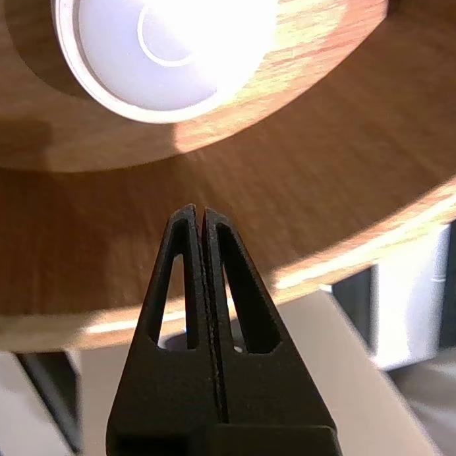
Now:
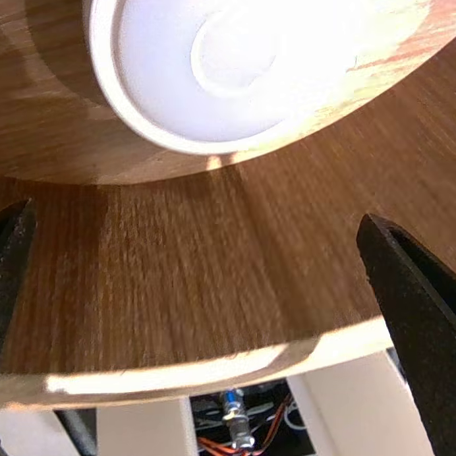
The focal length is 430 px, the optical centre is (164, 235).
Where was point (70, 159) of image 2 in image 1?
[48, 148]
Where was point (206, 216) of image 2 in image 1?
[170, 191]
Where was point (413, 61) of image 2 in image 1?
[340, 52]
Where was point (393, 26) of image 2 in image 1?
[318, 22]
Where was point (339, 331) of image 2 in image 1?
[282, 270]
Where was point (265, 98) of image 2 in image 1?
[201, 70]
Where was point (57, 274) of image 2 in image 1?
[37, 241]
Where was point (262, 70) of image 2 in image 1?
[196, 46]
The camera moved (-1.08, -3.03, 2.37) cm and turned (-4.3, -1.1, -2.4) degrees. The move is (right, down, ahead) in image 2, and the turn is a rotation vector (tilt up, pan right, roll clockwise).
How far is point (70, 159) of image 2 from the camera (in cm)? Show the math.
In image 1: (48, 148)
Lens distortion: small
Without the rotation = (48, 148) rotated by (4.3, 1.1, 2.4) degrees = (59, 110)
Shift in y = 110 - 159 = -49 px
Pixels from centre = 110 - 235 = -125 px
Depth = (focal length × move down - pixels from centre × move ahead) / shift = (430 × (-3.03) - (-125) × 2.37) / (-49) = (-1302.9 - (-296.25)) / (-49) = -1006.65 / (-49) = 20.5 cm
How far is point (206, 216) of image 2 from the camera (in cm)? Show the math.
In image 1: (170, 191)
Lens distortion: small
Without the rotation = (170, 191) rotated by (4.3, 1.1, 2.4) degrees = (181, 159)
Shift in y = 159 - 216 = -57 px
Pixels from centre = 159 - 235 = -76 px
Depth = (focal length × move down - pixels from centre × move ahead) / shift = (430 × (-3.03) - (-76) × 2.37) / (-57) = (-1302.9 - (-180.12)) / (-57) = -1122.78 / (-57) = 19.7 cm
